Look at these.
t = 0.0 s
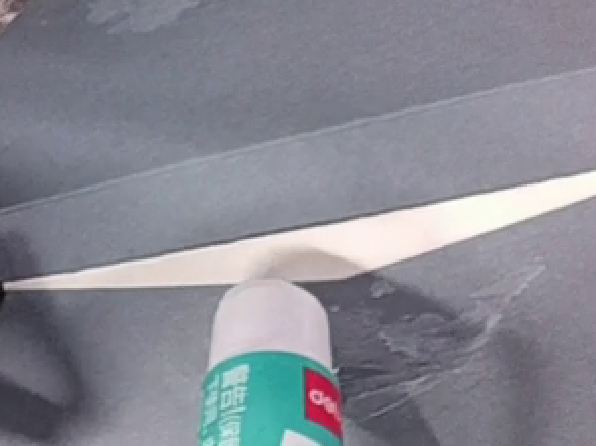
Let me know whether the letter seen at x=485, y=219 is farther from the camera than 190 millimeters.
No
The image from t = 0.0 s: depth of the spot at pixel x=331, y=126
132 millimeters
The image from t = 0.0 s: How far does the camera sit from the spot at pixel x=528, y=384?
121 millimeters
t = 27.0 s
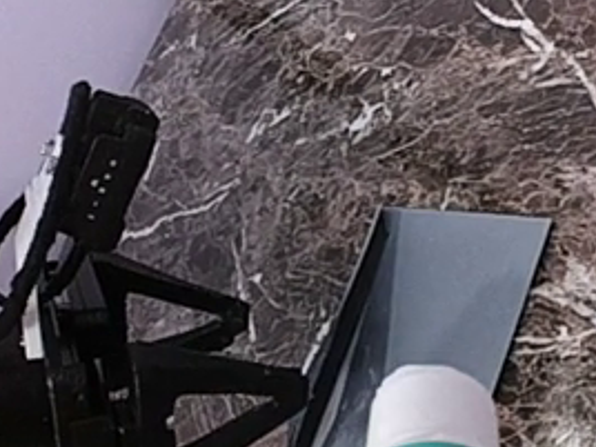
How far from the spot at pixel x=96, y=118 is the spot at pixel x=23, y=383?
99 millimeters
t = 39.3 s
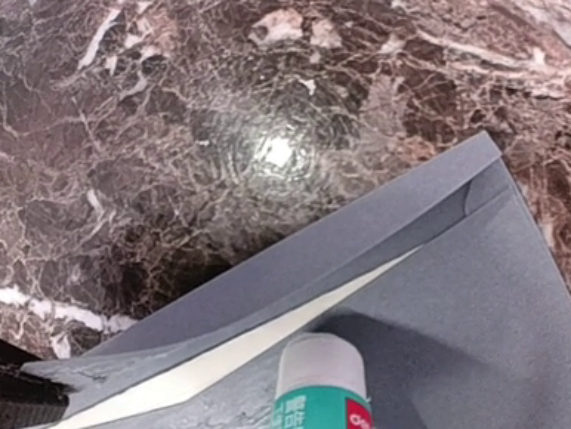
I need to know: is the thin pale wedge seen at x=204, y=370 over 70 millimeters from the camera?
Yes
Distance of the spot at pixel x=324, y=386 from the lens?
103 millimeters
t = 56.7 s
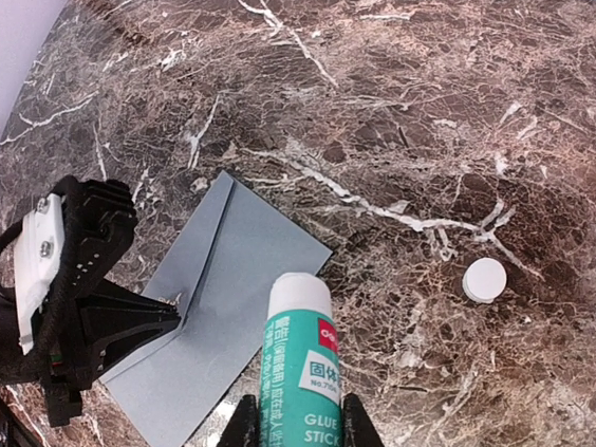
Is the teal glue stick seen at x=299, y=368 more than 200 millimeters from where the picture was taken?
No
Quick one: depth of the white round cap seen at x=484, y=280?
179 millimeters
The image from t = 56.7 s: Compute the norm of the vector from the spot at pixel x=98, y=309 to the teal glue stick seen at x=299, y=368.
141 millimeters
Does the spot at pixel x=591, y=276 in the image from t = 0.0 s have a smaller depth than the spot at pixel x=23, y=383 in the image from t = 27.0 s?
Yes
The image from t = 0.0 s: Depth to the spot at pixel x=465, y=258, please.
124 millimeters
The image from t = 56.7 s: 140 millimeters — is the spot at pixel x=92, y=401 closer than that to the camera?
No
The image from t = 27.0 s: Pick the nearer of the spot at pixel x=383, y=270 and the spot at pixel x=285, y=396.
The spot at pixel x=285, y=396
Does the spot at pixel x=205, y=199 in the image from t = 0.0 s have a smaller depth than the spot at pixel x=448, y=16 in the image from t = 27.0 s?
Yes
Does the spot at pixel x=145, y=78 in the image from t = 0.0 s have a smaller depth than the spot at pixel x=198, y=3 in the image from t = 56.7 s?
Yes
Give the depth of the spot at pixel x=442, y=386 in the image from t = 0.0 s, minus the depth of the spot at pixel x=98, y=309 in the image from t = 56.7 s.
-51 millimeters
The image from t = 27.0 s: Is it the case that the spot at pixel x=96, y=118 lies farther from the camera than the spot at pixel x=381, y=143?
No
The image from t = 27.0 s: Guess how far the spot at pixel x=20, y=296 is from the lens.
274 millimeters
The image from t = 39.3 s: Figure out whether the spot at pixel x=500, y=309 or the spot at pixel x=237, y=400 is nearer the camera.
The spot at pixel x=500, y=309
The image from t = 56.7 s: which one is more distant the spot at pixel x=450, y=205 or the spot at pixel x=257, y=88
The spot at pixel x=257, y=88
